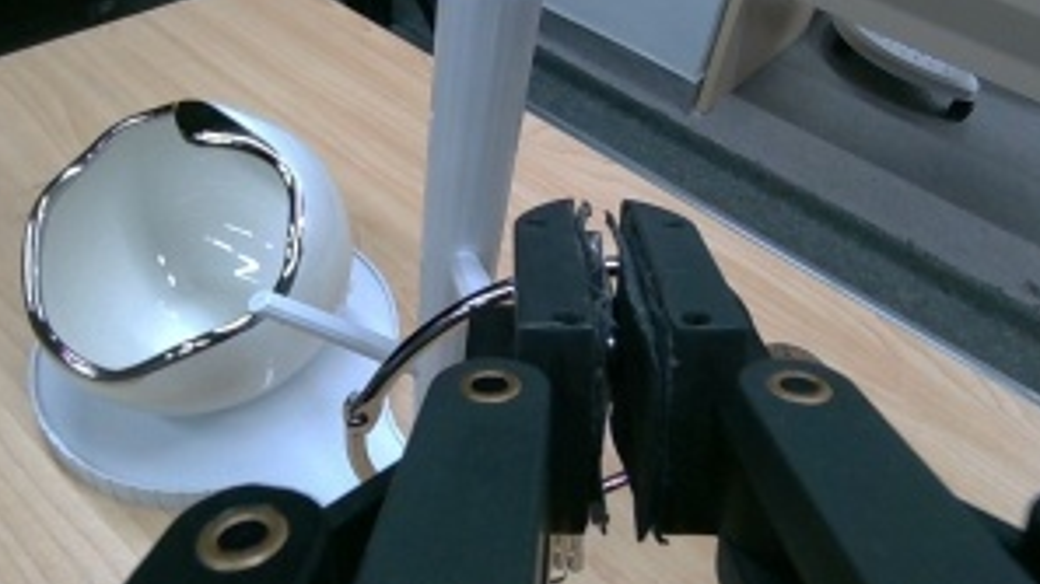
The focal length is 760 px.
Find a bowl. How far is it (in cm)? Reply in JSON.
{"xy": [190, 218], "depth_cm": 36.6}
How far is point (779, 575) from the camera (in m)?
0.07
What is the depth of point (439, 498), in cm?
5.6
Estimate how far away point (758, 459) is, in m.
0.07
